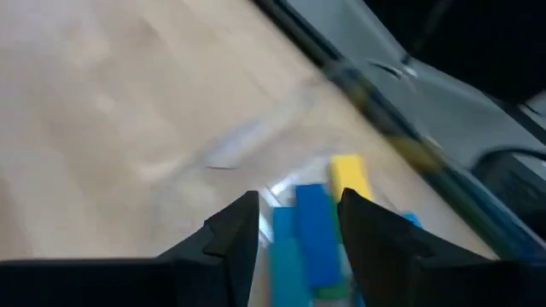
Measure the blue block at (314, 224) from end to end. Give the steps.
Physical span ~ 7.1 cm
Edges: (308, 185), (324, 286)
Apparent span = sqrt((324 - 308)**2 + (286 - 185)**2) = 102 px
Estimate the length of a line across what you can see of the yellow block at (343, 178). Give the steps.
Physical span ~ 2.9 cm
Edges: (331, 179), (367, 177)
Apparent span = sqrt((367 - 331)**2 + (179 - 177)**2) = 36 px
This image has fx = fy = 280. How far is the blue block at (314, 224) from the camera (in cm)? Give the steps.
Distance from the camera = focal length * physical span / apparent span = 280 * 7.1 / 102 = 19.5 cm
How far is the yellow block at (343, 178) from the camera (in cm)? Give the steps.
Distance from the camera = focal length * physical span / apparent span = 280 * 2.9 / 36 = 22.6 cm
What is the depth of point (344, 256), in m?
0.20
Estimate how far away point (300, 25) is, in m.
0.29
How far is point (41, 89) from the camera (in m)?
0.27
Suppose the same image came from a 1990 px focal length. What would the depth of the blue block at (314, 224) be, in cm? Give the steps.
Distance from the camera = focal length * physical span / apparent span = 1990 * 7.1 / 102 = 138.5 cm
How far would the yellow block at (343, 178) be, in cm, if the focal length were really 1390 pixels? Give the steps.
Distance from the camera = focal length * physical span / apparent span = 1390 * 2.9 / 36 = 112.0 cm
